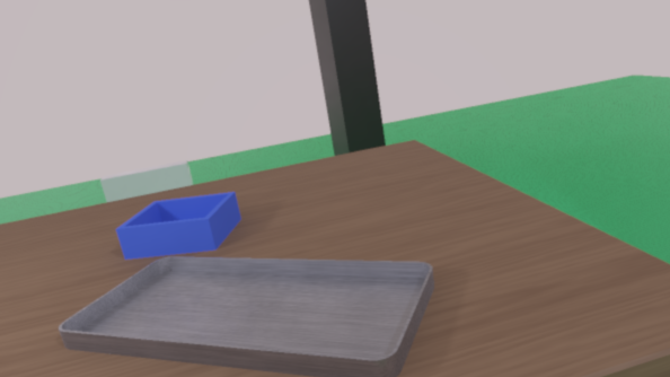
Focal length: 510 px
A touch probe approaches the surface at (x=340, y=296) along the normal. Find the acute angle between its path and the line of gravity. 0°
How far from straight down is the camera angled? 73°
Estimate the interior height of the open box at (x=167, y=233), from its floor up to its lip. 0.027 metres
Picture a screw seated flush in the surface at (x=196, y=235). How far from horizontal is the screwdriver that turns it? 0°
